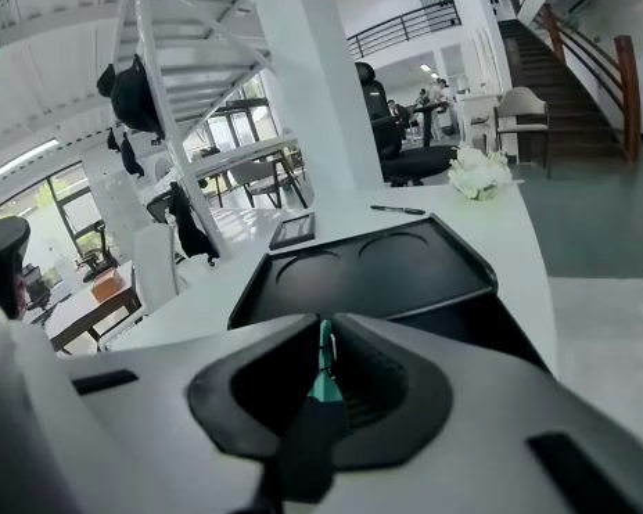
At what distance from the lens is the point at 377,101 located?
112.7 centimetres

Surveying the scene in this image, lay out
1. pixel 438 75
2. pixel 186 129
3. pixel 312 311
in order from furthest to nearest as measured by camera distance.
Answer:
1. pixel 438 75
2. pixel 186 129
3. pixel 312 311

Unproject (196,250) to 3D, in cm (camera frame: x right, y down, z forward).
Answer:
(-37.8, -0.9, 58.1)

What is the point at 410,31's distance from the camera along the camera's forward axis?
2763mm

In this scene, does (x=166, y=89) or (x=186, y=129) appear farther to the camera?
(x=186, y=129)

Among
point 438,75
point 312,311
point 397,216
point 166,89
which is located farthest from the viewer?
point 438,75

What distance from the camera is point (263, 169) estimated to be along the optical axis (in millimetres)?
1471

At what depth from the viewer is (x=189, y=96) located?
80.2cm

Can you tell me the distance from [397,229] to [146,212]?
8.177ft

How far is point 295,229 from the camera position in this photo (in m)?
0.526

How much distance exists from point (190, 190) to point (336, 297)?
0.535 metres

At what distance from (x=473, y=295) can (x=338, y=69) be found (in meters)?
0.779

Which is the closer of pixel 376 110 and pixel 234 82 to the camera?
pixel 234 82

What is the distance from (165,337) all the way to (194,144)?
551.2 cm

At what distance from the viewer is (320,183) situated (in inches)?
30.93

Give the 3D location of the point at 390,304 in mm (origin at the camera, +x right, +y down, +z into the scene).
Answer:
(57, 41, 172)

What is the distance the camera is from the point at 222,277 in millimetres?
442

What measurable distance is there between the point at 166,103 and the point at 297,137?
1.543 ft

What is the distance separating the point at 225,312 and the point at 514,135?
2591mm

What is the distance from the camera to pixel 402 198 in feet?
1.657

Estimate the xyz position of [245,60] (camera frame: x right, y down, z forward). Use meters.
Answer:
(-0.364, -0.883, 0.660)

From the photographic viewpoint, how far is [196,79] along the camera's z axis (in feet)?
2.159

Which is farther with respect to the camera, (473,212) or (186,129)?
(186,129)
